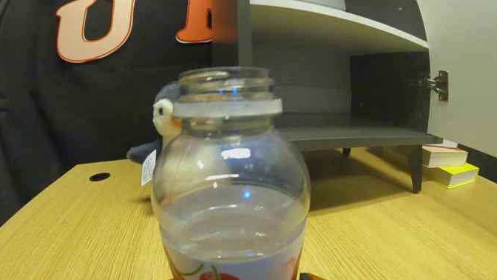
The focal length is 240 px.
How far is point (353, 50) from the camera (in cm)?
43.6
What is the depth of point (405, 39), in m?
0.25
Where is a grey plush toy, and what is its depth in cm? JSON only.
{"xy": [166, 122], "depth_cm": 30.9}
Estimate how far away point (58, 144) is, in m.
0.63
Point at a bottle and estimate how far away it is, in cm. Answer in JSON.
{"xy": [231, 172], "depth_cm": 8.3}
